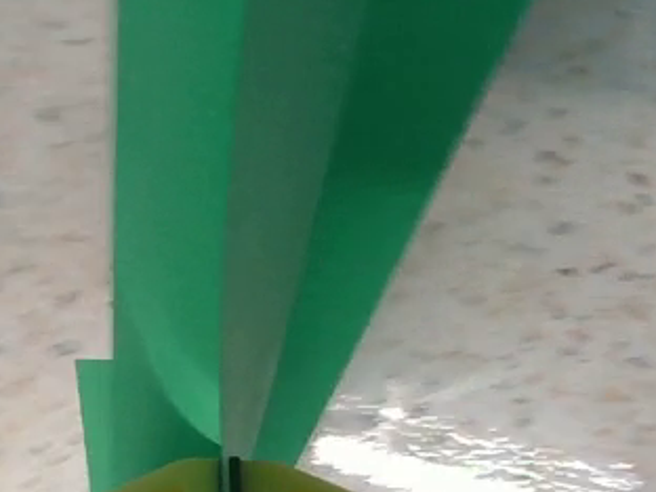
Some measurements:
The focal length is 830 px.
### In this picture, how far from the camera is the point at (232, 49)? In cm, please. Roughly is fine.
I'd estimate 14 cm.

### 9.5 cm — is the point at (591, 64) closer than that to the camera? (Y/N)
N

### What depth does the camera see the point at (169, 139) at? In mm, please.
Roughly 157 mm from the viewpoint.

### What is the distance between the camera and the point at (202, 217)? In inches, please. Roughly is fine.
Looks like 6 in.

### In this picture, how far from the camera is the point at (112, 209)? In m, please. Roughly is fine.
Approximately 0.17 m.

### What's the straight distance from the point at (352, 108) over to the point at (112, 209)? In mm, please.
roughly 57 mm

